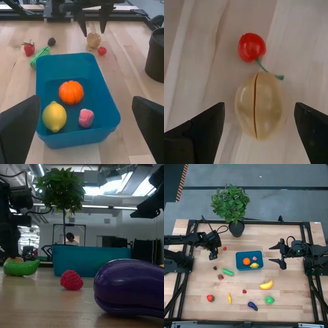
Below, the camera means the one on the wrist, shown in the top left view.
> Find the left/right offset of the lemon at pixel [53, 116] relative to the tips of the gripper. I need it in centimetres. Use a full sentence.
Relative to the jaws, the side-to-side position of the lemon at pixel [53, 116] is 4.1 centimetres to the left.
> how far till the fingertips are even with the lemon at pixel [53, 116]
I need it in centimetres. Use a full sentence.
The forward distance from the fingertips along the gripper's axis to the lemon at pixel [53, 116] is 11.9 centimetres.
